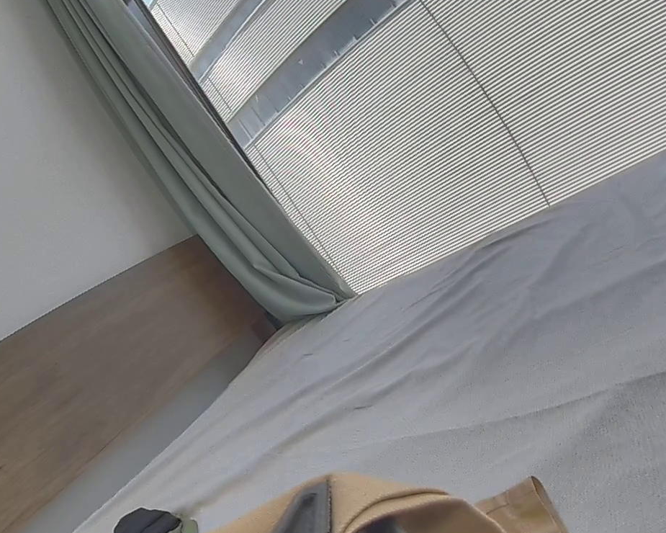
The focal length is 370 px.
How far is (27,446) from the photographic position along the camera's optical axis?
67.4 centimetres

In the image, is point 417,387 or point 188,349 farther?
point 188,349

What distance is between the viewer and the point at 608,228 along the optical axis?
53.2cm

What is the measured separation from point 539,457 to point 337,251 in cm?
104.3

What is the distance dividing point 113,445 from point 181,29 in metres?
1.458

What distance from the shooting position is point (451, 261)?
0.916 m

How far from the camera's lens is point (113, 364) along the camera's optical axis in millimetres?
930

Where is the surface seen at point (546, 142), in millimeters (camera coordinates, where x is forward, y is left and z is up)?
(887, -565, 335)

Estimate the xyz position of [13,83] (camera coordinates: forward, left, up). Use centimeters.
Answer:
(103.2, 116.7, 68.7)

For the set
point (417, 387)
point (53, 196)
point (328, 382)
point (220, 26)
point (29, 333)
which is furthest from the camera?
point (220, 26)

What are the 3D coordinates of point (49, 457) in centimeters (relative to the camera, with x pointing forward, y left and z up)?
(69.5, 68.9, -45.1)

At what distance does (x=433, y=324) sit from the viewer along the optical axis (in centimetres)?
63.6

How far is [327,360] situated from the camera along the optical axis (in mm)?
785

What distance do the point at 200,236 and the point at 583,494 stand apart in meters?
1.236

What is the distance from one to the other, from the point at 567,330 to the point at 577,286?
101mm

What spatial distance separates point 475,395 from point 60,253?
3.792ft

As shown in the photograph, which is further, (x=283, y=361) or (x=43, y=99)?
(x=43, y=99)

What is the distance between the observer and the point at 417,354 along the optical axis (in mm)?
573

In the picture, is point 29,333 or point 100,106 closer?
point 29,333

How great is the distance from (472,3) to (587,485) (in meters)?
1.069

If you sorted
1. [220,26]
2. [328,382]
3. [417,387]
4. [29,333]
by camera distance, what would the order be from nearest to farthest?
[417,387]
[328,382]
[29,333]
[220,26]

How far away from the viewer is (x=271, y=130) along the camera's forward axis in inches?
48.22

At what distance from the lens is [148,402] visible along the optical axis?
949 millimetres
